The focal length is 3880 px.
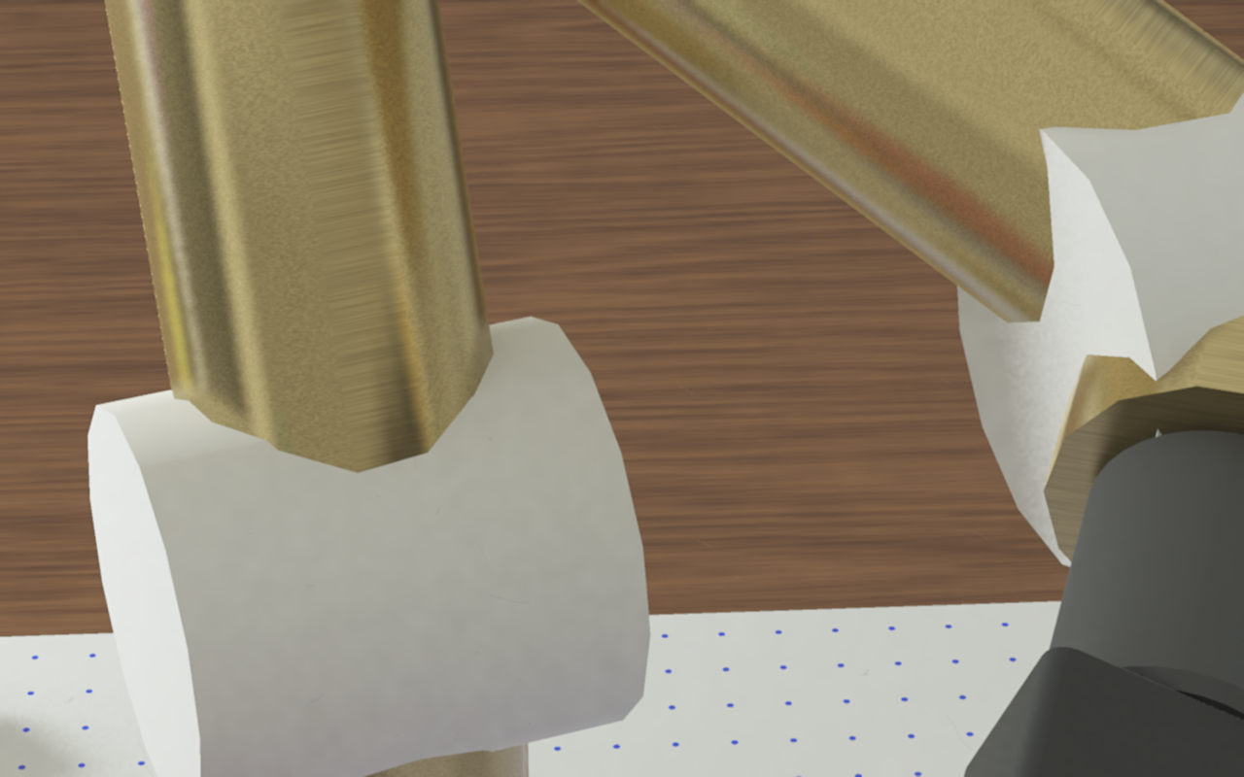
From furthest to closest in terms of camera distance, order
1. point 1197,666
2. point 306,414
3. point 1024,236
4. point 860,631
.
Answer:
point 860,631, point 306,414, point 1024,236, point 1197,666

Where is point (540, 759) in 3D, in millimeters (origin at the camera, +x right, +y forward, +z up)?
(-24, 1164, -111)

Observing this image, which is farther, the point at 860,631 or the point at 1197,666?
the point at 860,631

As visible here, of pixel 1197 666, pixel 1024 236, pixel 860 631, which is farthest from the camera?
pixel 860 631

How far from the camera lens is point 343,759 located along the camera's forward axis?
0.931 m

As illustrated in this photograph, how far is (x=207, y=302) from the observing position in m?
0.917

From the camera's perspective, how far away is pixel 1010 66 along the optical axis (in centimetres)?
85.3

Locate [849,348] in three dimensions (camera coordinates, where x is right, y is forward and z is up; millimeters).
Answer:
(158, 2689, 28)

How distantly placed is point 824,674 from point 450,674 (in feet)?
0.962

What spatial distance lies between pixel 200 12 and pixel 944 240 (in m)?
0.180

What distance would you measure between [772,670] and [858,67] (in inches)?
14.75

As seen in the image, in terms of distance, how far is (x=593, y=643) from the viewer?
93.4 centimetres

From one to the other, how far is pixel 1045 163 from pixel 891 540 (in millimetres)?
1659

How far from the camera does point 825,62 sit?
2.827ft

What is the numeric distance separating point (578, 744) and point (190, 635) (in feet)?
0.948

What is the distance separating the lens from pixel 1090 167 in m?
0.837

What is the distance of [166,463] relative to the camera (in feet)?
2.990

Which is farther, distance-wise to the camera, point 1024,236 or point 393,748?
point 393,748

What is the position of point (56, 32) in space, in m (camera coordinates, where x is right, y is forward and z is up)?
(-0.447, 3.068, 0.282)

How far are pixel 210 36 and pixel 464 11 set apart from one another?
7.248 ft

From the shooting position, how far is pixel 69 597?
245.4cm

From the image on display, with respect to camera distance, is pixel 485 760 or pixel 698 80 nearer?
pixel 698 80

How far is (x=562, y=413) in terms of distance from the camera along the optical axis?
3.068 ft
